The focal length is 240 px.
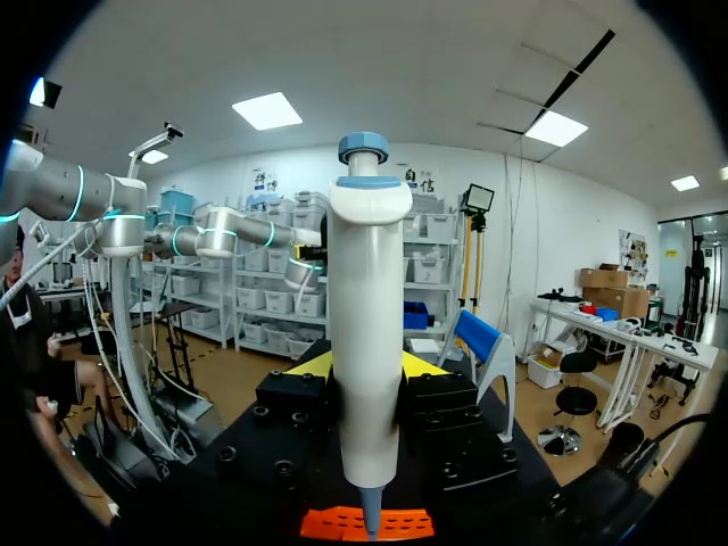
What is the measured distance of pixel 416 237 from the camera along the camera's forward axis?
2178 millimetres

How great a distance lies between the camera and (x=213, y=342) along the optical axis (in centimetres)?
249.7

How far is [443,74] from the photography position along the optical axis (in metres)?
1.385

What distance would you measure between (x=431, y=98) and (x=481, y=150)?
4.020 ft

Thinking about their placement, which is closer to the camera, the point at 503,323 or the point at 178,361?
the point at 178,361

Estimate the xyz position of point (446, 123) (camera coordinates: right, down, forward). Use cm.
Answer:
(82.7, -152.4, 214.4)

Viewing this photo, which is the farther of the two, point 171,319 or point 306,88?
point 171,319

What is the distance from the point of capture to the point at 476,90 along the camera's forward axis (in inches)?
58.86

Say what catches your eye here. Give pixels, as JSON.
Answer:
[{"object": "white pipette", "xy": [366, 342]}]

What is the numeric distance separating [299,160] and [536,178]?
10.507 ft

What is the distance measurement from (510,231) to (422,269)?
141.2 cm

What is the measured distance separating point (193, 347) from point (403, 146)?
358.6 cm

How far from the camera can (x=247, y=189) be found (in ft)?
9.593

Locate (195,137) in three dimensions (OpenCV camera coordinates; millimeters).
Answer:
(-2269, -1684, 2176)

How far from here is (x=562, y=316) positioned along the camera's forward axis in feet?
5.459

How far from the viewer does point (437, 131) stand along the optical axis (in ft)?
7.649

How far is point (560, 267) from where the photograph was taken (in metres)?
2.494

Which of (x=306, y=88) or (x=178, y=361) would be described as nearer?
(x=306, y=88)
